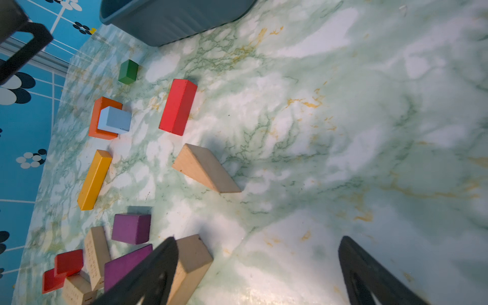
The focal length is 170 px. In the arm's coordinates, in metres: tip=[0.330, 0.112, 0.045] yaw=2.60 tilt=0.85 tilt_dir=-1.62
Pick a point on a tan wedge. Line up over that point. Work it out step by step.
Tan wedge: at (203, 168)
Where the gripper would land: (277, 234)
Gap right in the image ≈ -0.050 m
Gap up in the image ≈ 0.045 m
Image right, in the arm's axes = (cos(yaw), sin(yaw)) = (cos(2.60), sin(2.60)) = (-0.857, 0.516)
Image up, in the arm's axes = (-sin(yaw), cos(yaw)) = (-0.516, -0.857)
Move = gap right × image right + gap up × image up = -0.050 × (-0.857, 0.516) + 0.045 × (-0.516, -0.857) = (0.020, -0.064) m
Target = tip + move = (0.330, 0.112) + (0.020, -0.064) = (0.350, 0.048) m
Length of the move = √(0.020² + (-0.064)²) = 0.067 m
Already lined up (within 0.02 m)? 0.067 ≥ 0.02, so no
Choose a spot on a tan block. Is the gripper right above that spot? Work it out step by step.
Tan block: at (194, 260)
Where the gripper would land: (277, 234)
Gap right in the image ≈ -0.065 m
Gap up in the image ≈ -0.023 m
Image right, in the arm's axes = (cos(yaw), sin(yaw)) = (cos(2.60), sin(2.60)) = (-0.857, 0.516)
Image up, in the arm's axes = (-sin(yaw), cos(yaw)) = (-0.516, -0.857)
Move = gap right × image right + gap up × image up = -0.065 × (-0.857, 0.516) + (-0.023) × (-0.516, -0.857) = (0.068, -0.014) m
Target = tip + move = (0.330, 0.112) + (0.068, -0.014) = (0.398, 0.098) m
Length of the move = √(0.068² + (-0.014)²) = 0.069 m
Lined up (within 0.02 m)? 0.069 ≥ 0.02, so no
